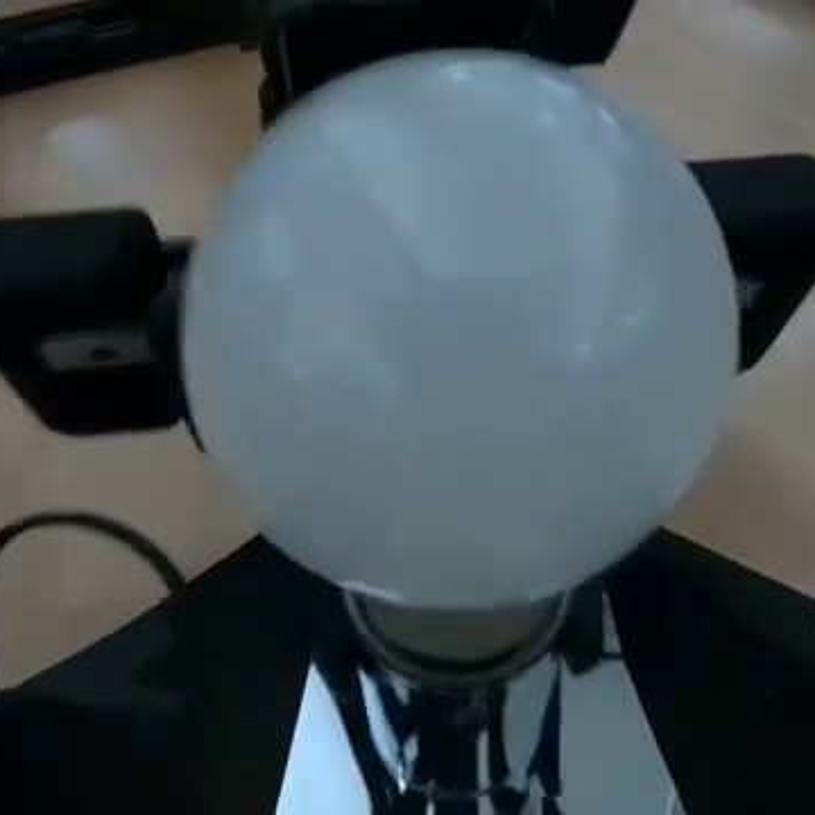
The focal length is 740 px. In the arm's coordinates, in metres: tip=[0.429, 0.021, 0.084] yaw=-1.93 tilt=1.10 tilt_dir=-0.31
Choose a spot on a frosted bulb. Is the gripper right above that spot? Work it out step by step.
Frosted bulb: at (462, 309)
Where the gripper would land: (463, 536)
Error right in the picture ~ 0.001 m
Error up in the picture ~ -0.011 m (measured in the arm's xy plane; from this camera angle, the point appears above the landing spot)
Picture right, in the arm's axes = (cos(yaw), sin(yaw)) = (cos(-1.93), sin(-1.93)) = (-0.352, -0.936)
Picture up, in the arm's axes = (-sin(yaw), cos(yaw)) = (0.936, -0.352)
Move = error right * picture right + error up * picture up = 0.001 * (-0.352, -0.936) + (-0.011) * (0.936, -0.352) = (-0.011, 0.003) m
New position = tip + move = (0.429, 0.021) + (-0.011, 0.003) = (0.418, 0.024) m
Length of the move = sqrt((-0.011)**2 + 0.003**2) = 0.011 m
Lined up (within 0.02 m)? 0.011 < 0.02, so yes
